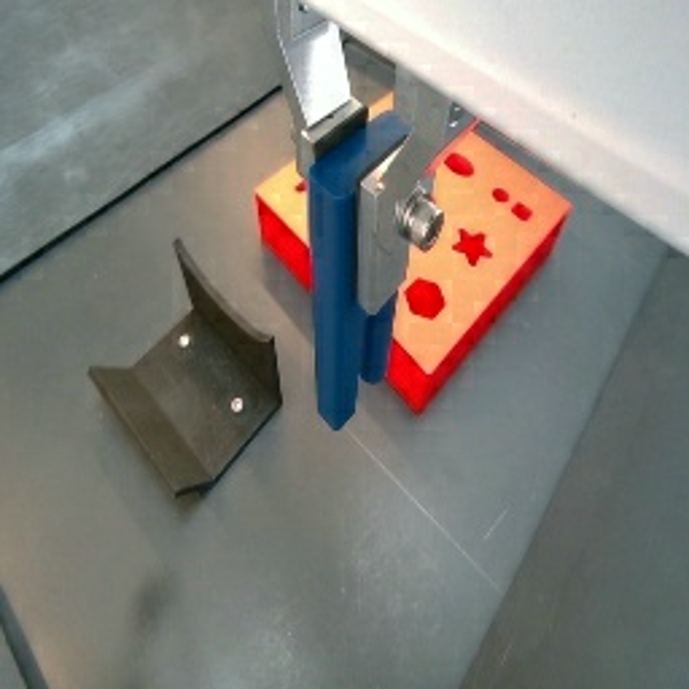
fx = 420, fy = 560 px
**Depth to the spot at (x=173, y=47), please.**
51.9 cm

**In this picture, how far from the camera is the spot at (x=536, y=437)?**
36.5 cm

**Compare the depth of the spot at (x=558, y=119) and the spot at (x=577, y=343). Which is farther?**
The spot at (x=577, y=343)

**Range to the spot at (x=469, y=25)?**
7.0 cm

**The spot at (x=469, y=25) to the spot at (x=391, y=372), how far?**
31.3 cm

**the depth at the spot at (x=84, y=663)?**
28.4 cm

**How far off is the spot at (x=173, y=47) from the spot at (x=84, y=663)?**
50.1 cm

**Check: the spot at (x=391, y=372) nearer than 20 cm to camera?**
No

